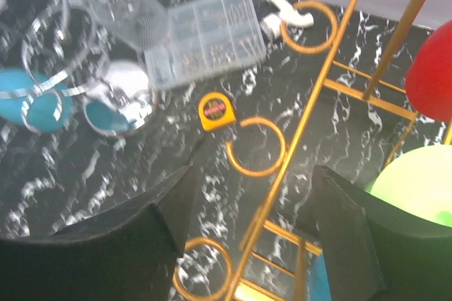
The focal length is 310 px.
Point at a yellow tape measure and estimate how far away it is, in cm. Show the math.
Location: (215, 109)
Opposite edges: (209, 93), (221, 126)
Span in pixels = √((221 - 209)² + (126 - 93)²) = 35 px
Actual span ≈ 6.1 cm
Depth = focal length · actual span / span in pixels = 310 · 6.1 / 35 = 54.0 cm
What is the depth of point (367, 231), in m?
0.077
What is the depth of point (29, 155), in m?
0.575
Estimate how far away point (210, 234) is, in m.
0.503
